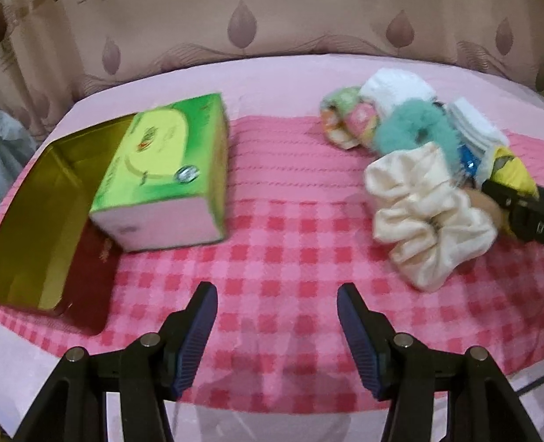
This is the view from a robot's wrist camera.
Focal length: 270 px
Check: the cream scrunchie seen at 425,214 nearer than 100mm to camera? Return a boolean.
False
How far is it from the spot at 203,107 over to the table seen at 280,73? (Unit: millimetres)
216mm
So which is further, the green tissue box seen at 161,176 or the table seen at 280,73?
The table
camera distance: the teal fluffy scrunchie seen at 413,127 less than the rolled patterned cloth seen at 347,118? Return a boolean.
True
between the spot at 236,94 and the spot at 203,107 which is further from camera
The spot at 236,94
